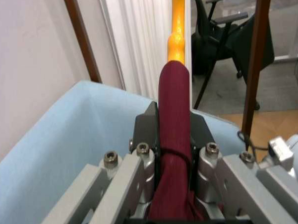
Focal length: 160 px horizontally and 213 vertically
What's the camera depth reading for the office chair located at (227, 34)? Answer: 1156 millimeters
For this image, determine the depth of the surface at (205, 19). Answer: 1283 millimeters
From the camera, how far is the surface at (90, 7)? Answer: 1024 millimeters
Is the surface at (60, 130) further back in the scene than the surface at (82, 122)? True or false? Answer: false
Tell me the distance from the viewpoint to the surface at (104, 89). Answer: 759 millimeters
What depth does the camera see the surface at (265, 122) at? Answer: 1327 millimeters
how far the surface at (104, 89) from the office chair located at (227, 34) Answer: 938 millimeters
